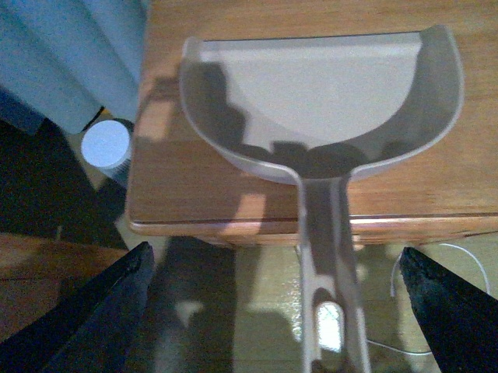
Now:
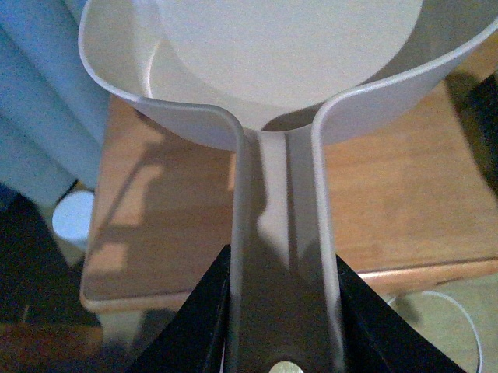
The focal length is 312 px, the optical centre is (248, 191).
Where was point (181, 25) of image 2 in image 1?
out of view
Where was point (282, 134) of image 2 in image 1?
moved
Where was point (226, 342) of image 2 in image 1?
on the gripper
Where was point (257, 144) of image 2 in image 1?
moved
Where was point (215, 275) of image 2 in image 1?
on the gripper
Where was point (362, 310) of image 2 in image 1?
on the gripper
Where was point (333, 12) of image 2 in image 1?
out of view
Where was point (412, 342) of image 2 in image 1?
on the gripper
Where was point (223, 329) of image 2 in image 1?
on the gripper
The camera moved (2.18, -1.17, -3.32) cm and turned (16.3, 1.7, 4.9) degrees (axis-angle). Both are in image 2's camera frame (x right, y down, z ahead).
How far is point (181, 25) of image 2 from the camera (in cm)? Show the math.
Same point in image 1: out of view, so can't triangulate
Estimated depth ≈ 20.5 cm
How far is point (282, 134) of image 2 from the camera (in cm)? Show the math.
Same point in image 1: it moved, so can't triangulate
Estimated depth ≈ 12.0 cm
